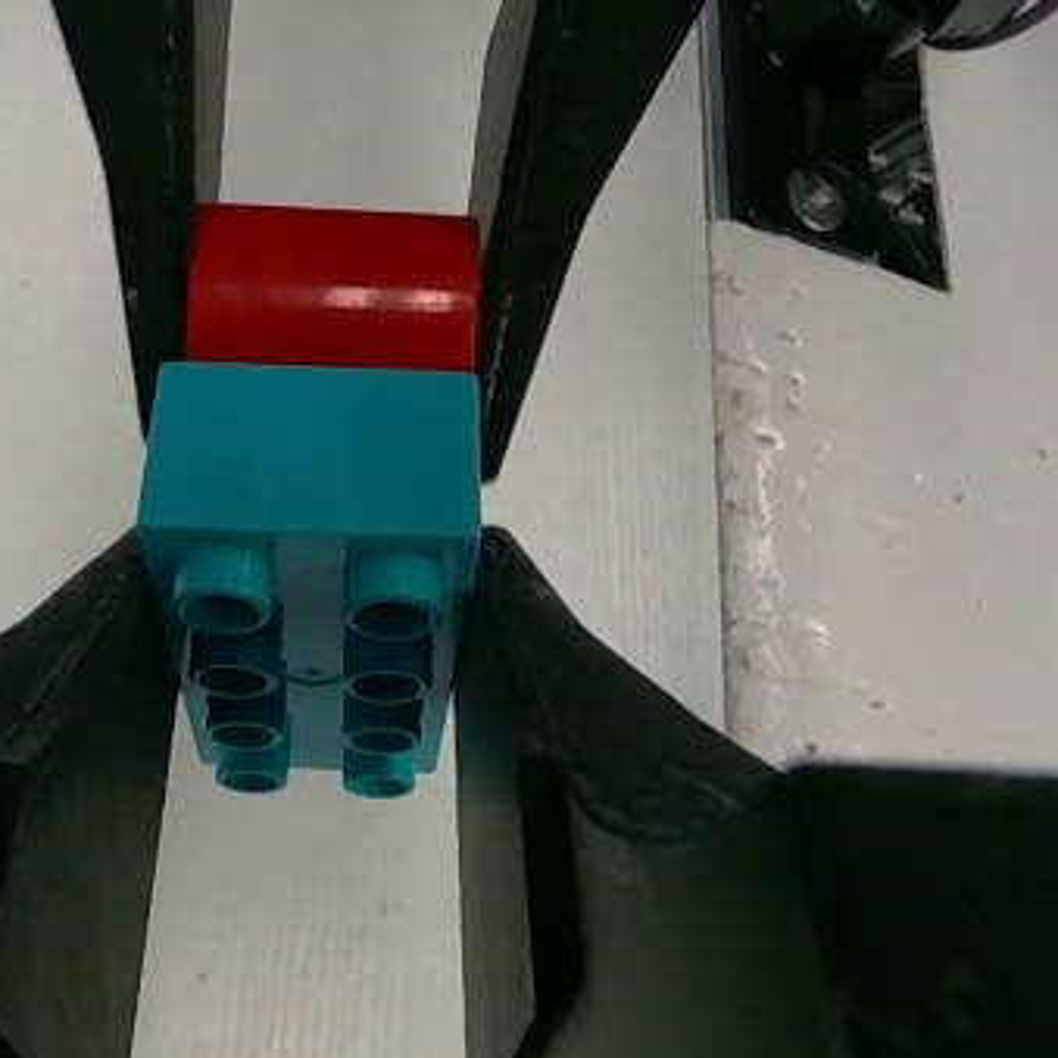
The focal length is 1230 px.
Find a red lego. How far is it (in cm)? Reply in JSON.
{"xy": [316, 288], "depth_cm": 12.9}
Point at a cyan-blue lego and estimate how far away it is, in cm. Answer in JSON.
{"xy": [310, 494], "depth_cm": 11.2}
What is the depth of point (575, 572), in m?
0.396
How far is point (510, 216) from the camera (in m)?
0.128
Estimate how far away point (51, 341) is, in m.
0.347
